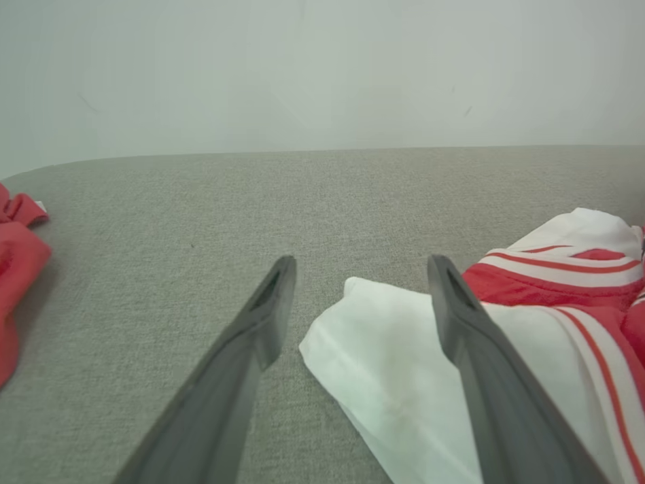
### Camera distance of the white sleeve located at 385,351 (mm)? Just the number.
133

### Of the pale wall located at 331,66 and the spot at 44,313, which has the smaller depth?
spot at 44,313

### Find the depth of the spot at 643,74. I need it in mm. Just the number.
480

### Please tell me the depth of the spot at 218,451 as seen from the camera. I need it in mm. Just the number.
62

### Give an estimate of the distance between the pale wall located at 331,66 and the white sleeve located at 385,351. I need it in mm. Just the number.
444

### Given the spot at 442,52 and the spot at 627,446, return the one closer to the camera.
spot at 627,446

